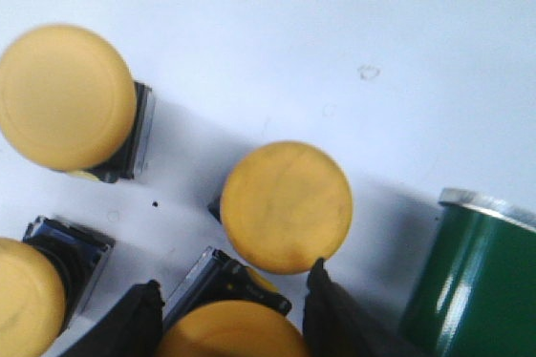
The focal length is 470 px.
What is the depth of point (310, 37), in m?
0.206
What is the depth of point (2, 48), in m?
0.198
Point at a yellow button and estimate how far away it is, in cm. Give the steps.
Location: (63, 86)
Edges: (8, 49), (119, 145)
Apparent size = sqrt((119 - 8)^2 + (145 - 49)^2) = 147 px
Real size: about 3.8 cm
Distance from the camera = focal length * real size / apparent size = 470 * 3.8 / 147 = 12.1 cm
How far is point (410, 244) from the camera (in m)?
0.212
